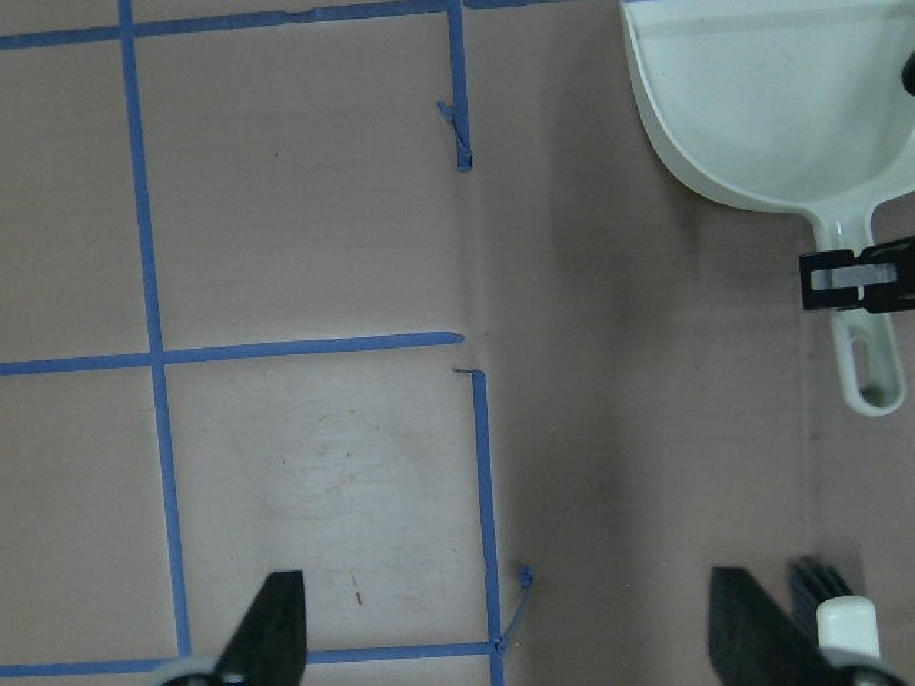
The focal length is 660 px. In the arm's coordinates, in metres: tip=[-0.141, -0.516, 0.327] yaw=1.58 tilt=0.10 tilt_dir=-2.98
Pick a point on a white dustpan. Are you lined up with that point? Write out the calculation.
White dustpan: at (777, 107)
Going straight down, the gripper lands at: (489, 416)
Gap right in the picture ~ 0.213 m
Gap up in the picture ~ 0.220 m
Picture right, in the arm's axes = (cos(yaw), sin(yaw)) = (cos(1.58), sin(1.58)) = (-0.009, 1.000)
Picture up, in the arm's axes = (-sin(yaw), cos(yaw)) = (-1.000, -0.009)
Move = gap right * picture right + gap up * picture up = 0.213 * (-0.009, 1.000) + 0.220 * (-1.000, -0.009) = (-0.222, 0.211) m
Goal = tip + move = (-0.141, -0.516) + (-0.222, 0.211) = (-0.363, -0.305) m
Length of the move = sqrt((-0.222)**2 + 0.211**2) = 0.306 m
Lined up (within 0.02 m)? 0.306 >= 0.02, so no
